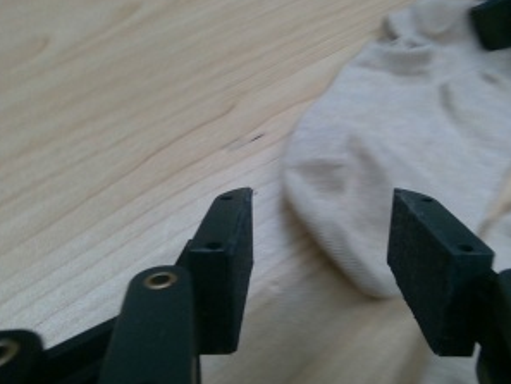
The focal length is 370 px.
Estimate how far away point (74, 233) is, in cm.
13.4
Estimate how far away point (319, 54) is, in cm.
19.1
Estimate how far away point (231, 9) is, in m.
0.206
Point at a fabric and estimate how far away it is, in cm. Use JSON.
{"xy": [415, 124], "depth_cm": 16.4}
